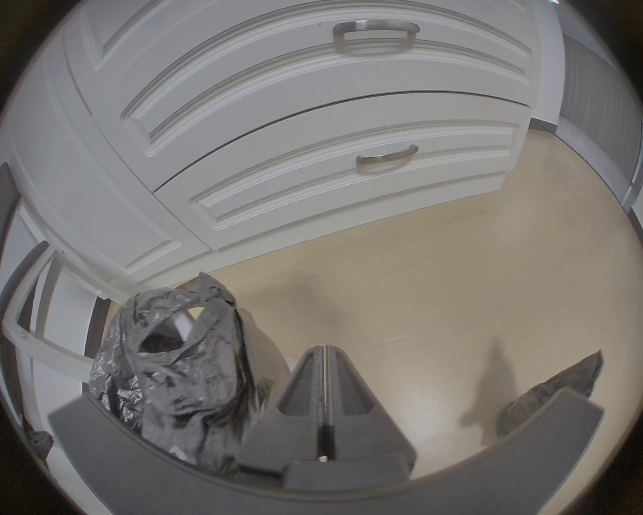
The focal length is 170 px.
Input: For my depth test, please say which of the surface at x=397, y=313 and the surface at x=175, y=278 is the farther object.
Output: surface at x=175, y=278
Input: Am I right that the surface at x=405, y=406 is closer to the camera than the surface at x=386, y=211, or not? Reply YES or NO.
Output: YES
Input: What's the 3D distance the surface at x=163, y=260 to the surface at x=454, y=247, in cm?
Output: 69
Input: How distant is the surface at x=397, y=313 from the surface at x=175, y=278, in cm?
Output: 60
Input: From where the camera sits, does the surface at x=454, y=247 lie nearer than the surface at x=428, y=208? Reply YES or NO.
Output: YES
